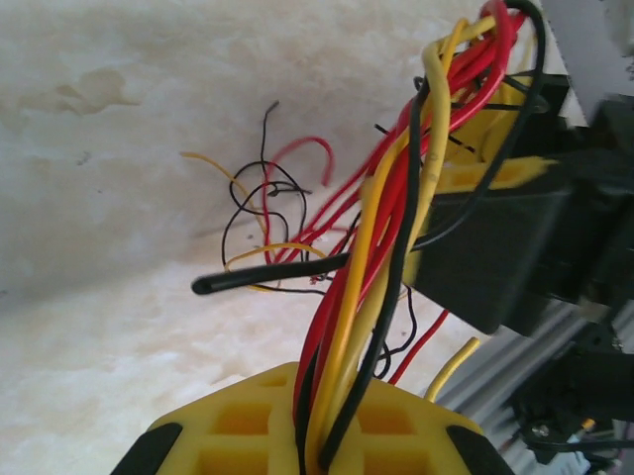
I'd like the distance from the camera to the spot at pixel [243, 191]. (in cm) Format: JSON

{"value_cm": 27.1}

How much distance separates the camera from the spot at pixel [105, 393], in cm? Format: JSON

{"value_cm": 21.0}

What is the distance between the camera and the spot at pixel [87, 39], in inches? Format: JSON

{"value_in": 9.4}

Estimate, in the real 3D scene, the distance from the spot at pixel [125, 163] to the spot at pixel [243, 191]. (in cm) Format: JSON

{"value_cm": 7.6}

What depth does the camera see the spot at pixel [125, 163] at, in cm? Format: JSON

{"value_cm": 23.7}

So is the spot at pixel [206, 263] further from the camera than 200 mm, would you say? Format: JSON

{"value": true}

